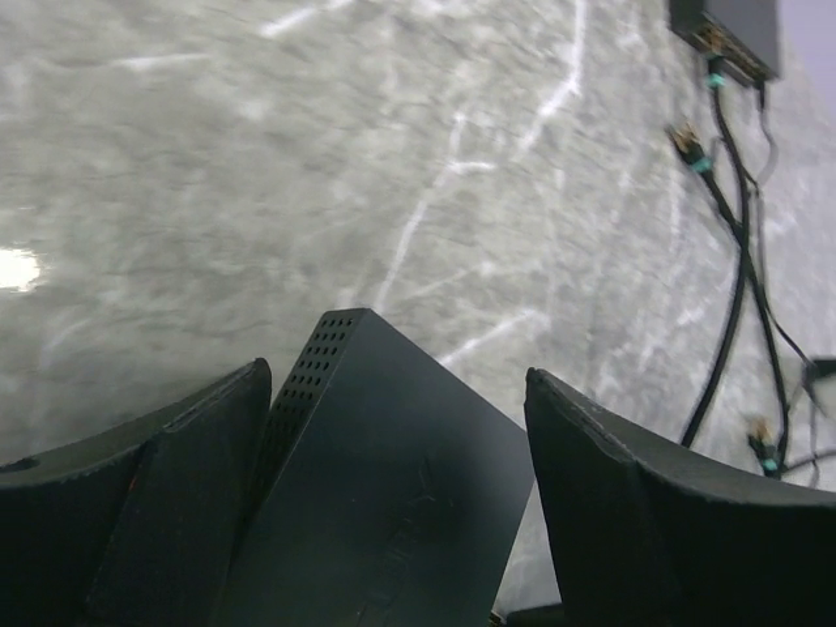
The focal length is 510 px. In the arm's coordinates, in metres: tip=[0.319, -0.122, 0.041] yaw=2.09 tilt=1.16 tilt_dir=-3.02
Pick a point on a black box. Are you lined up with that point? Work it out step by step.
Black box: at (389, 515)
Spot straight below the gripper: (395, 377)
Error right in the image ≈ -0.002 m
Error up in the image ≈ -0.039 m
Image right, in the arm's axes = (cos(yaw), sin(yaw)) = (cos(2.09), sin(2.09)) = (-0.496, 0.868)
Image up, in the arm's axes = (-sin(yaw), cos(yaw)) = (-0.868, -0.496)
Move = error right · image right + error up · image up = -0.002 · (-0.496, 0.868) + (-0.039) · (-0.868, -0.496) = (0.035, 0.018) m
Goal = tip + move = (0.319, -0.122) + (0.035, 0.018) = (0.354, -0.104) m
Distance to move = √(0.035² + 0.018²) = 0.039 m
Lined up (within 0.02 m)? 0.039 ≥ 0.02, so no
